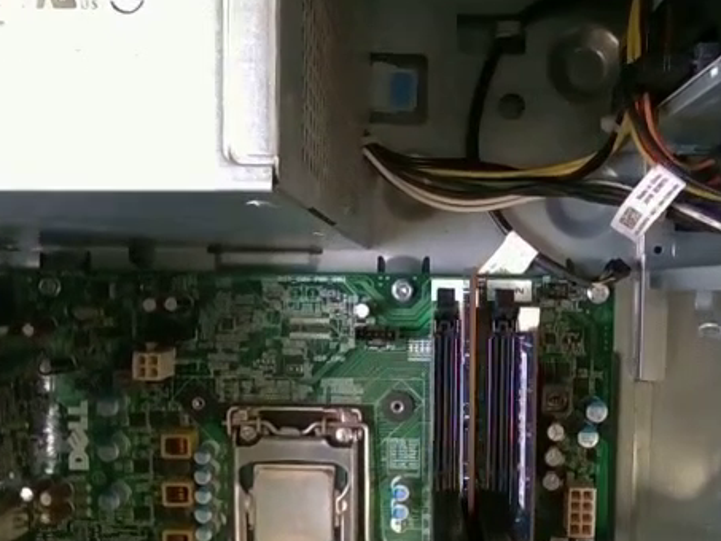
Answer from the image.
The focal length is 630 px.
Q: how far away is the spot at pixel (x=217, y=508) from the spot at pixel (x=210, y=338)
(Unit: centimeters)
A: 6.4 cm.
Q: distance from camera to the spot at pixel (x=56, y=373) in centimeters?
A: 24.5 cm.
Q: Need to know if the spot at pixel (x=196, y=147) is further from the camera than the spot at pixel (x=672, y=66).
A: No.
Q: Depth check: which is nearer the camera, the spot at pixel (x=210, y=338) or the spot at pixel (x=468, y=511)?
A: The spot at pixel (x=468, y=511).
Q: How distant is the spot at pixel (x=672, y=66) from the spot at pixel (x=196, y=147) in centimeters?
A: 13.5 cm.
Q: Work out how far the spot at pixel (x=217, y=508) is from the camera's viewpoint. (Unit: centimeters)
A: 23.6 cm.
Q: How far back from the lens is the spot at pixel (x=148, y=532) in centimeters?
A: 24.1 cm.
